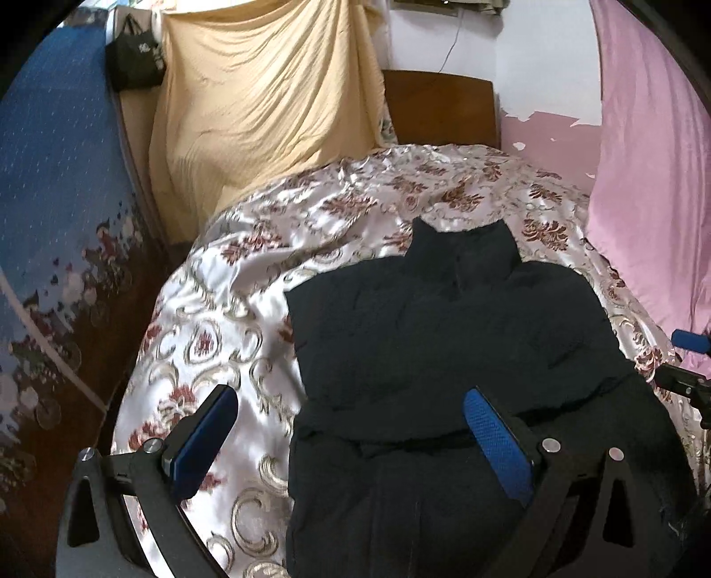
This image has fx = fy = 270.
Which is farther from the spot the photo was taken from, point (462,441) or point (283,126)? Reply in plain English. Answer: I'd go with point (283,126).
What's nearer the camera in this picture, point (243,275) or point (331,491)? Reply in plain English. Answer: Point (331,491), it seems.
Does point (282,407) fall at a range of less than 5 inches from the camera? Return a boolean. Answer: False
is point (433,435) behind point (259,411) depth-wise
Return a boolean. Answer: False
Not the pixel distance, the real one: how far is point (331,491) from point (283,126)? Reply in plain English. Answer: Straight line: 48.3 inches.
